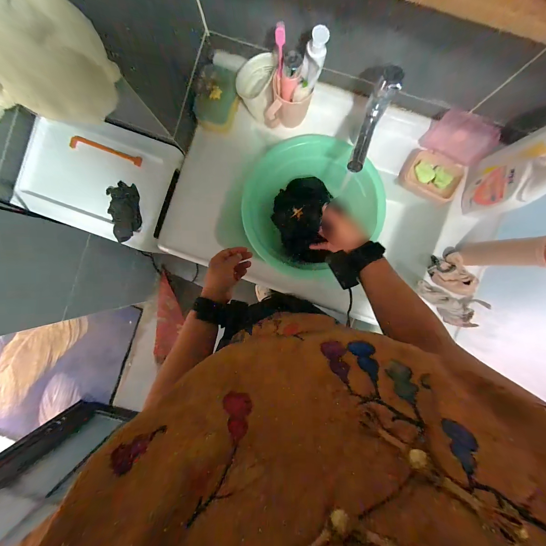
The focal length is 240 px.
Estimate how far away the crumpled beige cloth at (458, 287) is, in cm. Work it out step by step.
Endpoints: (430, 263), (478, 325)
True size ≈ 18.4 cm
Size in pixels = √((478 − 430)² + (325 − 263)²) = 78 px
Depth = focal length × true size / size in pixels = 240 × 18.4 / 78 = 56.6 cm
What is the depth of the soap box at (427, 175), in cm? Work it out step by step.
Endpoints: (404, 161), (457, 189)
True size ≈ 14.1 cm
Size in pixels = √((457 − 404)² + (189 − 161)²) = 60 px
Depth = focal length × true size / size in pixels = 240 × 14.1 / 60 = 56.4 cm
